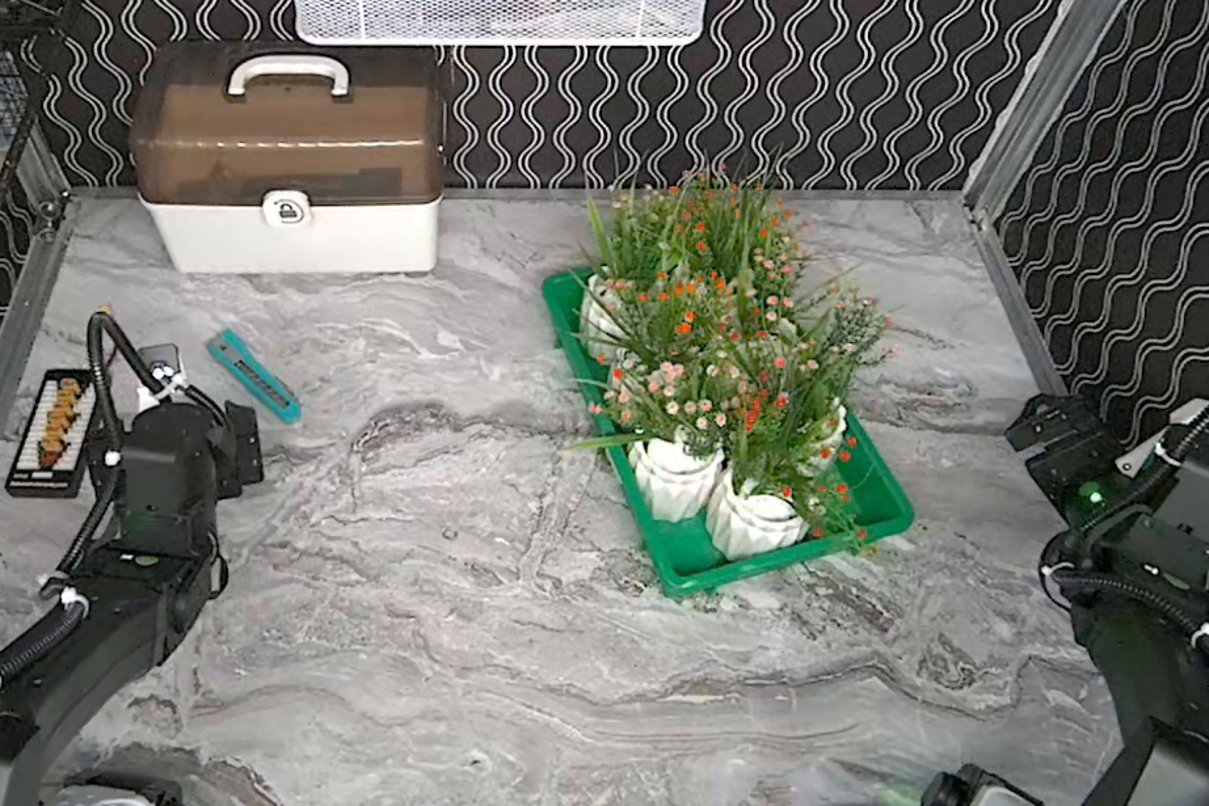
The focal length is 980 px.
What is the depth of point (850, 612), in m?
0.90
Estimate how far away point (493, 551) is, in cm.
93.1
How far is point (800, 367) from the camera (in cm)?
88.7
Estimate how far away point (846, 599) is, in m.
0.91
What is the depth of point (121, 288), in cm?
114.4
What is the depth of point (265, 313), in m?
1.11
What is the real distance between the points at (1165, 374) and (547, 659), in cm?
64.4
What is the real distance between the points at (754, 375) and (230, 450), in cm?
49.9
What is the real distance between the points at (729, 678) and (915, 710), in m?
0.16
